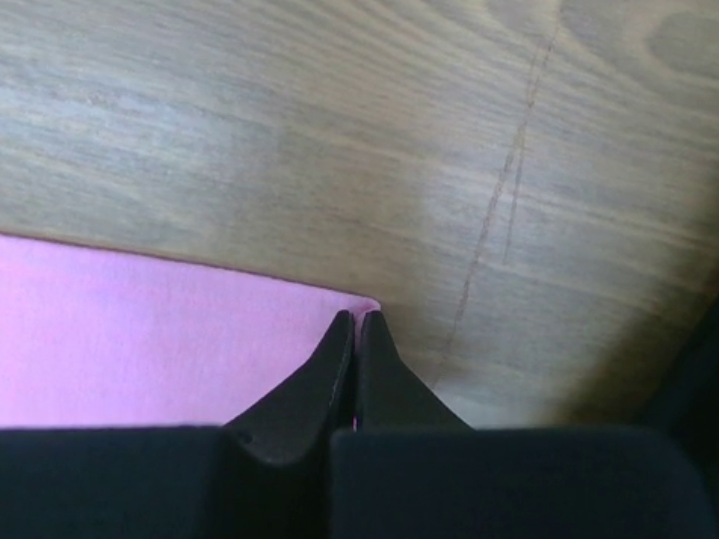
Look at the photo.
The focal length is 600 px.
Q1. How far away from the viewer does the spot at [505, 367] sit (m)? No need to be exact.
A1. Depth: 0.16 metres.

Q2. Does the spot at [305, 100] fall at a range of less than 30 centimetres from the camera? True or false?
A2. true

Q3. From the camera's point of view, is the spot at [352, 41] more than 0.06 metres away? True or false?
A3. true

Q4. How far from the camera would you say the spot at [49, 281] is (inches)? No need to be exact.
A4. Somewhere near 6 inches.

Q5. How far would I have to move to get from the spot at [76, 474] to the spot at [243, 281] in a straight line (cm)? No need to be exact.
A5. My estimate is 12 centimetres.

